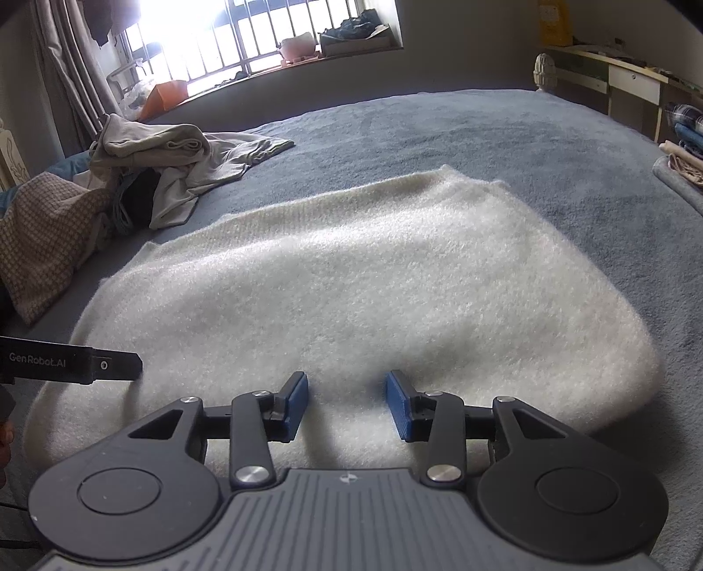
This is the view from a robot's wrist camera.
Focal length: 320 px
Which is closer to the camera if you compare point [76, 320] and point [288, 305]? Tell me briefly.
Depth-wise, of point [76, 320] and point [288, 305], the nearer is point [288, 305].
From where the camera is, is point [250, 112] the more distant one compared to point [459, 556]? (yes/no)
Yes.
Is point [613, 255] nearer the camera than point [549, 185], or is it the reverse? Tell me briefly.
Between point [613, 255] and point [549, 185], the one that comes first in depth is point [613, 255].
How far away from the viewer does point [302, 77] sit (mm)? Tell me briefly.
From where the picture was taken, point [302, 77] is about 1275 mm away.
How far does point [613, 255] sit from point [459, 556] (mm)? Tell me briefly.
The actual distance between point [459, 556] and point [613, 255] is close to 299 mm.
